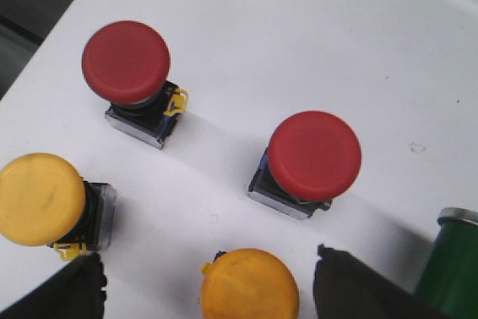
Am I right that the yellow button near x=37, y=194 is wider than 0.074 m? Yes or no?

No.

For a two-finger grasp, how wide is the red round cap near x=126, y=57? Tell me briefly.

Probably around 0.037 m.

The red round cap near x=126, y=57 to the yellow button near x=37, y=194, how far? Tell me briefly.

It comes to 0.069 m.

